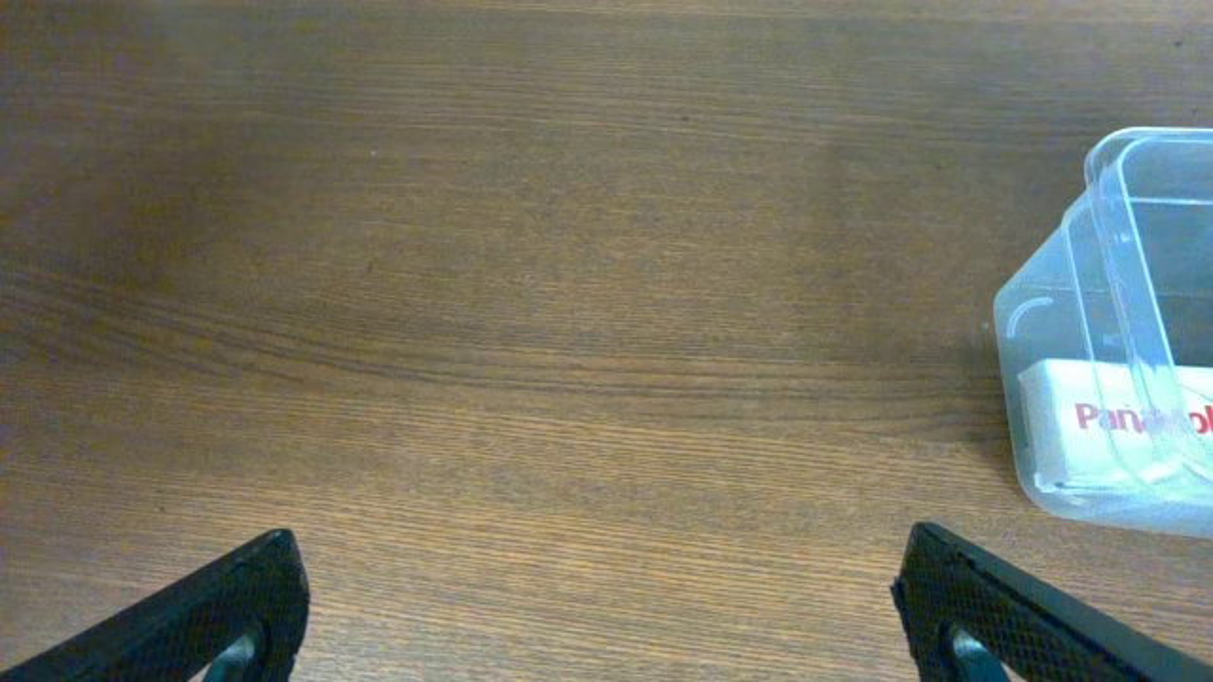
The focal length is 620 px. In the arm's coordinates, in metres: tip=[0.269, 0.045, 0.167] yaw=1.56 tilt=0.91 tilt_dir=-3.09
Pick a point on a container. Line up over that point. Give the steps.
Container: pixel (1109, 417)
Going straight down, the gripper lands at: (635, 610)
Error right in the image ≈ 0.194 m
Error up in the image ≈ 0.071 m
Image right, in the arm's axes = (cos(yaw), sin(yaw)) = (cos(1.56), sin(1.56)) = (0.011, 1.000)
Image up, in the arm's axes = (-sin(yaw), cos(yaw)) = (-1.000, 0.011)
Move = error right × image right + error up × image up = 0.194 × (0.011, 1.000) + 0.071 × (-1.000, 0.011) = (-0.069, 0.195) m
Target = tip + move = (0.269, 0.045) + (-0.069, 0.195) = (0.200, 0.240) m
Distance to move = √((-0.069)² + 0.195²) = 0.207 m
Already lined up (within 0.02 m)? 0.207 ≥ 0.02, so no
